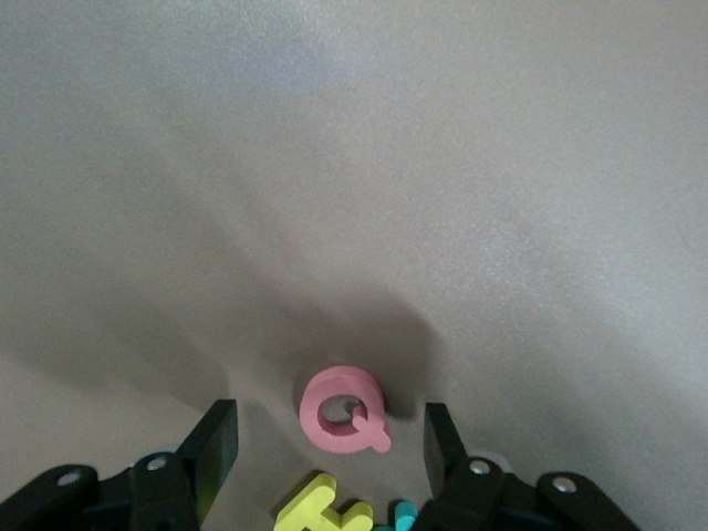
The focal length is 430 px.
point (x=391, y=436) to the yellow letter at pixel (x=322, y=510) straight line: 4.0 centimeters
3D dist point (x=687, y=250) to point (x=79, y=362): 22.9 centimeters
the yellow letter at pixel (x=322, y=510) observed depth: 16.8 centimeters
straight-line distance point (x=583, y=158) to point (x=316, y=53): 9.7 centimeters
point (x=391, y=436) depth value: 16.9 centimeters
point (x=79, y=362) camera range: 16.0 centimeters
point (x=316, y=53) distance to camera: 13.8 centimeters
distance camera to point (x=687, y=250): 15.4 centimeters
